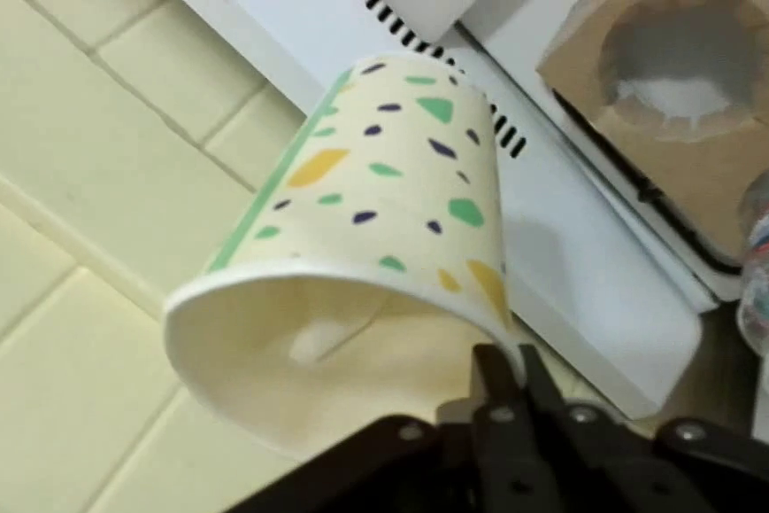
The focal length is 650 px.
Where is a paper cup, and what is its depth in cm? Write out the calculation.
Position in the image: (337, 311)
Endpoints: (263, 441), (494, 142)
Apparent span = √((494 - 263)² + (441 - 142)²) = 378 px
Physical span ≈ 12.0 cm
Distance from the camera = focal length · physical span / apparent span = 650 · 12.0 / 378 = 20.6 cm
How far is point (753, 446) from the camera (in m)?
0.12
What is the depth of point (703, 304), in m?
0.54
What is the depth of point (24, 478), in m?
0.31
